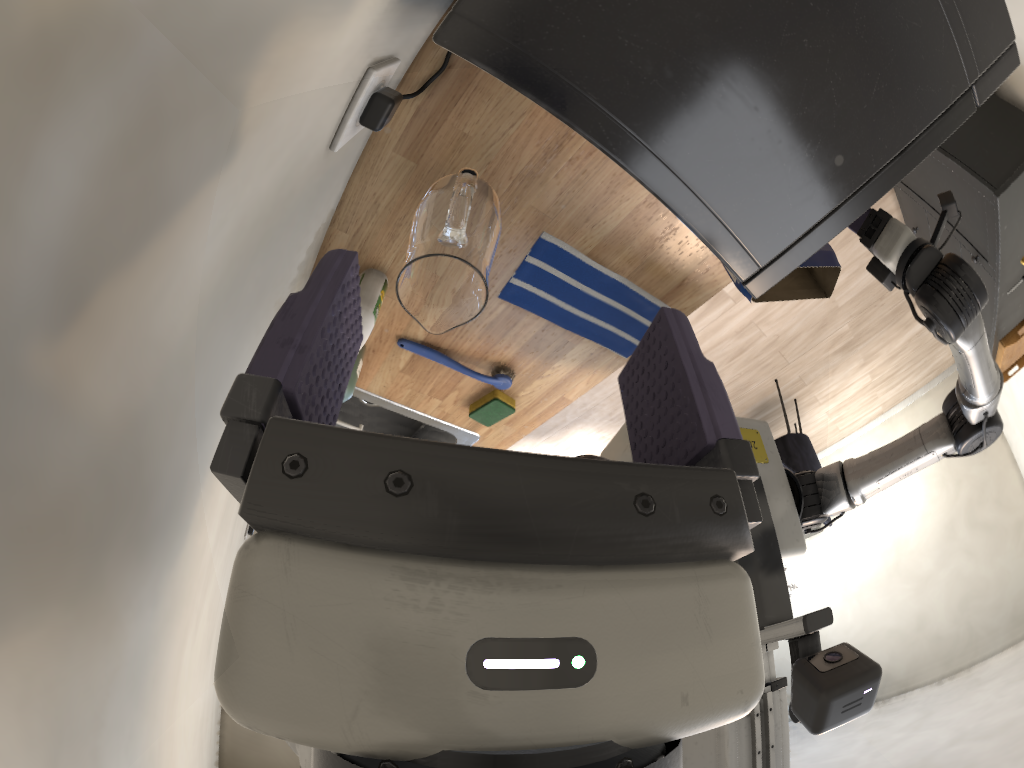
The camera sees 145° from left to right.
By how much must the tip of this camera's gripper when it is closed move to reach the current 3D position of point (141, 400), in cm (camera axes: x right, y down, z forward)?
(-16.9, 2.8, 0.1)

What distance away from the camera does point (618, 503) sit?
2.66 inches

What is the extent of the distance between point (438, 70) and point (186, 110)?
1.427 feet

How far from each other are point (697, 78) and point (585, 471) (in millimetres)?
270

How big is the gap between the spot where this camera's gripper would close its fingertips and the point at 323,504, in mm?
88

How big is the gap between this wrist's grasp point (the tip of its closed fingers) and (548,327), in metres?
0.620

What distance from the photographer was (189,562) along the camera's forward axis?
0.315 m

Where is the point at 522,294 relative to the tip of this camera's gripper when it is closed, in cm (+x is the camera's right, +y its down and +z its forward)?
(2.0, -13.2, 54.8)

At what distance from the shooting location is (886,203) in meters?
1.215

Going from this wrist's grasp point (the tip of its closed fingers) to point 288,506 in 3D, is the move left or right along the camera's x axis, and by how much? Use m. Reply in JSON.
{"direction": "left", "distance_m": 0.033}

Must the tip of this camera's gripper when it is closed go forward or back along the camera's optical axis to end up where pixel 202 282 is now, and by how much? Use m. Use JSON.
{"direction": "forward", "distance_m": 0.033}

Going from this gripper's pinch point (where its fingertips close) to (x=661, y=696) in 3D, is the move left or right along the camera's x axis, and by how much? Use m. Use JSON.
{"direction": "right", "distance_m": 0.025}

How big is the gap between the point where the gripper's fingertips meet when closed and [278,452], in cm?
8.6

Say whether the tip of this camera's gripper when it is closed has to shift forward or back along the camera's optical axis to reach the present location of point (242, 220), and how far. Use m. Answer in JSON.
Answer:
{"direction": "forward", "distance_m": 0.051}

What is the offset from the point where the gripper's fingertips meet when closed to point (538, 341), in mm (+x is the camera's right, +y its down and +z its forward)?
(53, -61, 639)

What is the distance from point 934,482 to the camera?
1.988m

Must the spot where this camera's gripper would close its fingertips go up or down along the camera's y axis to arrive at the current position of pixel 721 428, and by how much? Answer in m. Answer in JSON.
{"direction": "down", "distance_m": 0.032}

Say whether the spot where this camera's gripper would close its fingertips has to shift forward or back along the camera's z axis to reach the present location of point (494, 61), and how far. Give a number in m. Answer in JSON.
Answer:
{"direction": "forward", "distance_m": 0.064}

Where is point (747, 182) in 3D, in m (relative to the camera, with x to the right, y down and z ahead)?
(0.181, -0.155, 0.247)

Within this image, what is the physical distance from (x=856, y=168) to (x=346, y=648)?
0.415 metres
